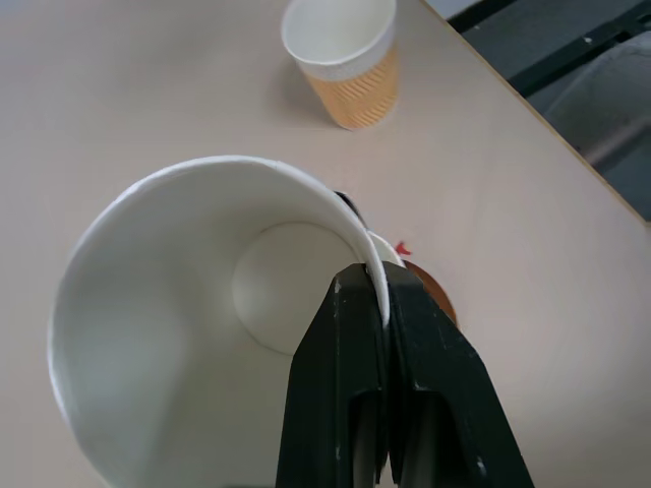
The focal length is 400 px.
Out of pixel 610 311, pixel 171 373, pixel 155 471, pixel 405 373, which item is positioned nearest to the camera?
pixel 405 373

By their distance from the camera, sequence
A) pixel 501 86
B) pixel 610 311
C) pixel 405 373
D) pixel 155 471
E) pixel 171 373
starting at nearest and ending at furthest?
pixel 405 373
pixel 155 471
pixel 171 373
pixel 610 311
pixel 501 86

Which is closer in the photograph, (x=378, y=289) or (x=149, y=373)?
(x=378, y=289)

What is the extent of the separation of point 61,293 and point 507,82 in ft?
1.045

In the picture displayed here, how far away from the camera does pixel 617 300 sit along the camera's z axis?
23.9cm

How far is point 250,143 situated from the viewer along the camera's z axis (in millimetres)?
343

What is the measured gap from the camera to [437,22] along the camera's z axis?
13.09 inches

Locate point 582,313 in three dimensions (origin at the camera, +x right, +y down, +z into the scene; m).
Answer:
(0.156, 0.042, 0.242)

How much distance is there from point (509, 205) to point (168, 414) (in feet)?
0.818

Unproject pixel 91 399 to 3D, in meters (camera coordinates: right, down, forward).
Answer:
(-0.049, 0.032, 0.083)

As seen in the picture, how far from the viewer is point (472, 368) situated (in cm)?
6.1

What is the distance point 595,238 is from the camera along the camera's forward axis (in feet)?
0.831

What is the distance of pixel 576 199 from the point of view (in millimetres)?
264

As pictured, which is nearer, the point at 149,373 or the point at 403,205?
the point at 149,373

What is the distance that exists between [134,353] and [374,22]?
25.3 cm

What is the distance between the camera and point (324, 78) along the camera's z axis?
26.6 cm

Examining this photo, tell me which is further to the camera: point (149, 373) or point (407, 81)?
point (407, 81)

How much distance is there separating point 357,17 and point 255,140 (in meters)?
0.128

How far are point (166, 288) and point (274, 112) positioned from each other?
266 millimetres

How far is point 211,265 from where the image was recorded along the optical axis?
133mm

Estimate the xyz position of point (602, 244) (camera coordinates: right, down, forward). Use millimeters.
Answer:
(175, -1, 251)

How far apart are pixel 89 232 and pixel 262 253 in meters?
0.071

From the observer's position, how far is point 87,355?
86 millimetres
